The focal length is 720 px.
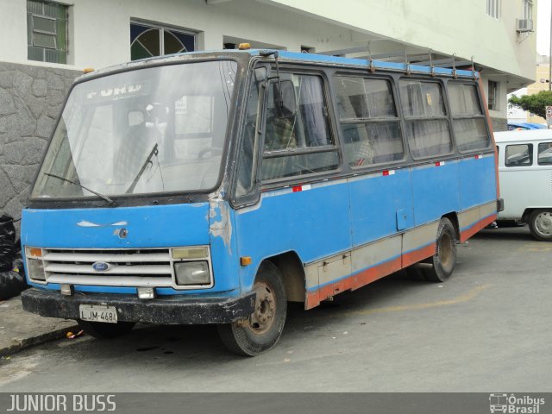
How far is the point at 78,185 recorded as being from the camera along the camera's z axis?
5.93 metres

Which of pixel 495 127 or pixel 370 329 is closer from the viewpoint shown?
pixel 370 329

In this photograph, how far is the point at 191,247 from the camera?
536cm

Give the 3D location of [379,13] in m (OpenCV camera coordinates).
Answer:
(2.37, -4.46, 16.58)

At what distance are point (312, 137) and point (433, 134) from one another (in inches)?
123

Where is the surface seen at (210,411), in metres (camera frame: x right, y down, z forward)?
(-0.43, 1.34, 4.71)

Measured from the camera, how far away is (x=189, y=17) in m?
12.2

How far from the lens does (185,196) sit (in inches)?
214

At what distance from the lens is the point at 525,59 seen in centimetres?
2738

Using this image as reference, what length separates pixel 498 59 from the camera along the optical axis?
2403 centimetres

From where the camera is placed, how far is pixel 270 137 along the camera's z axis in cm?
603

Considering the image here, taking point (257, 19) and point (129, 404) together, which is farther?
point (257, 19)

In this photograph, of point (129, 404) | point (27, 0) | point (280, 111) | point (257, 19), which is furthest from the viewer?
point (257, 19)

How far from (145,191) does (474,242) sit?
8993 mm

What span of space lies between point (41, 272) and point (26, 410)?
1424 millimetres

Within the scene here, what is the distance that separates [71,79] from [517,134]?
320 inches

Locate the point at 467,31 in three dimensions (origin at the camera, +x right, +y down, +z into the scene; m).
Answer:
(5.76, -5.27, 21.61)

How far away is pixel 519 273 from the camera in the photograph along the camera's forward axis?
31.5 feet

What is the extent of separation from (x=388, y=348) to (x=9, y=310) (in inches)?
169

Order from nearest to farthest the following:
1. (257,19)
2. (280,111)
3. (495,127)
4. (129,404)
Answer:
(129,404), (280,111), (257,19), (495,127)

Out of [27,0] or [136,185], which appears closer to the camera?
[136,185]

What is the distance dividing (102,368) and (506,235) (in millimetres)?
9951

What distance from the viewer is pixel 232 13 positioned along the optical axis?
43.4ft
